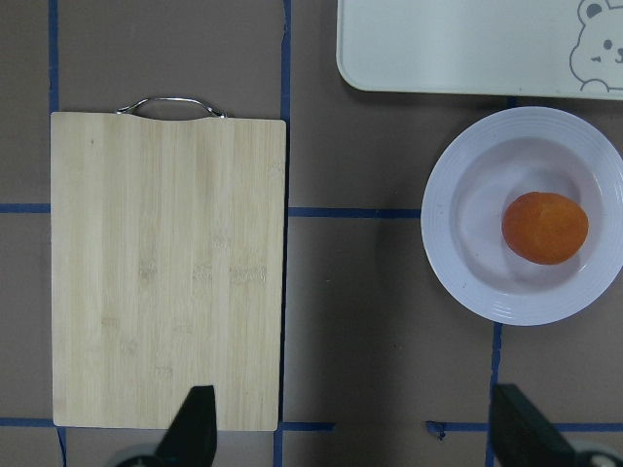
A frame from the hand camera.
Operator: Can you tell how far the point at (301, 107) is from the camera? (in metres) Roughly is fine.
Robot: Depth: 0.47 metres.
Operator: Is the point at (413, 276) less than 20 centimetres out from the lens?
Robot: No.
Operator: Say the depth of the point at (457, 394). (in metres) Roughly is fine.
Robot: 0.50 metres, roughly.
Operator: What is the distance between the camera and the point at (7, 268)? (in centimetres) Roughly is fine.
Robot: Looks like 48 centimetres.
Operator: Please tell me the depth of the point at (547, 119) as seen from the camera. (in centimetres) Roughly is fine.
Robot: 45 centimetres, roughly.
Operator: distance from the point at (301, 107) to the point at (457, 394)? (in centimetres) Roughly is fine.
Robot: 36 centimetres or so.
